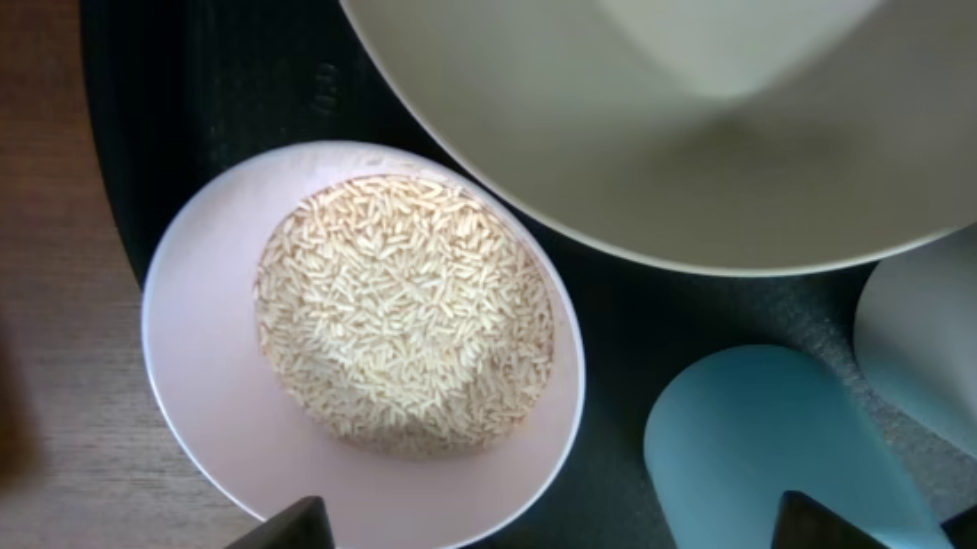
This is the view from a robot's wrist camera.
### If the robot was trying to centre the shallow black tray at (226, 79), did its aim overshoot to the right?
Yes

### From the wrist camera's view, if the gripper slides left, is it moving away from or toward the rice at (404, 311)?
Toward

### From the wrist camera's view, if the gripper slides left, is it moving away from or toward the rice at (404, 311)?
Toward

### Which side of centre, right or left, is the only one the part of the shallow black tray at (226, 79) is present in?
Left

